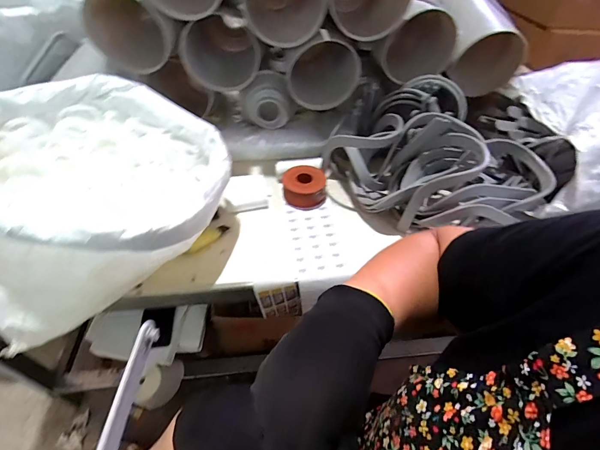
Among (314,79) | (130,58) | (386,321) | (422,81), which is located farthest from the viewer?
(314,79)

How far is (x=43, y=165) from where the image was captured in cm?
53.9

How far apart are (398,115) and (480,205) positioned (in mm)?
269

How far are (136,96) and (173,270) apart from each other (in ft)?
1.083

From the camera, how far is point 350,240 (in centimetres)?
66.1

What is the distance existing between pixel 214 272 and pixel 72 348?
2.127 feet

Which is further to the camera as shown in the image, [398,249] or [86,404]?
[86,404]

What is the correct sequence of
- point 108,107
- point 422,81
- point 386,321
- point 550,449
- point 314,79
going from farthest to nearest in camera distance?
point 314,79
point 422,81
point 108,107
point 386,321
point 550,449

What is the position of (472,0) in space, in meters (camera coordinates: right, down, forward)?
(0.456, -0.594, 0.863)

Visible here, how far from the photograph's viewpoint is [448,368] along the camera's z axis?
0.806ft

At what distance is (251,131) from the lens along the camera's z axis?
847mm

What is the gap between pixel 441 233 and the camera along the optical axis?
1.213 feet

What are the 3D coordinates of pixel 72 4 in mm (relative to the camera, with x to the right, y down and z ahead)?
(-491, -478, 704)

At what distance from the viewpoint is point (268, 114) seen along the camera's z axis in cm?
81.5

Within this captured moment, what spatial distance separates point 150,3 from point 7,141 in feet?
1.137

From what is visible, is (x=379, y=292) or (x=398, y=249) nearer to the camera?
(x=379, y=292)

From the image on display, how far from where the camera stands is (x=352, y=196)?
29.51 inches

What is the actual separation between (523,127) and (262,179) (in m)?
0.558

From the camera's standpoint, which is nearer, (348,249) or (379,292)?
(379,292)

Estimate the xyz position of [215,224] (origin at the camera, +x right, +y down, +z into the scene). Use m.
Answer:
(-0.175, -0.001, 0.678)

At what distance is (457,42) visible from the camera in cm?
80.1

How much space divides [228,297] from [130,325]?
13.28 inches

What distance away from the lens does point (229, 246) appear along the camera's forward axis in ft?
2.126
